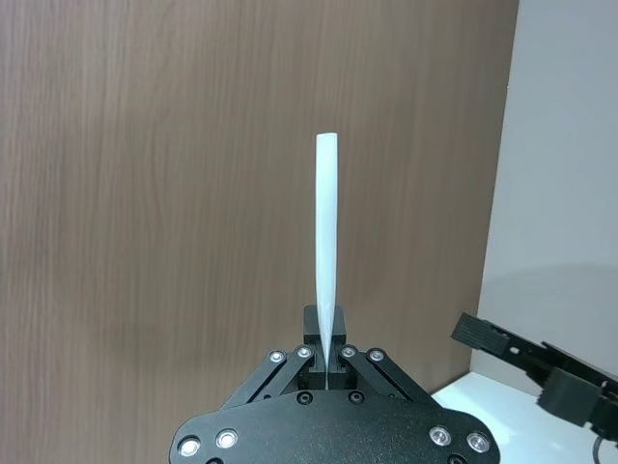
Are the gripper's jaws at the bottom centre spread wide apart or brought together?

Brought together.

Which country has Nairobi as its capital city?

Kenya.

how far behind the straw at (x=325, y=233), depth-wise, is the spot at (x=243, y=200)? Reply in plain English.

The spot at (x=243, y=200) sits 20.1 cm further back.

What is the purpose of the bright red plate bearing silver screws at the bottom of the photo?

The plate is black, not red.

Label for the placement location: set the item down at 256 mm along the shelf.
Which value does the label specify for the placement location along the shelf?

The label specifies 256 mm along the shelf.

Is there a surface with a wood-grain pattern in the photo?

Yes, there is.

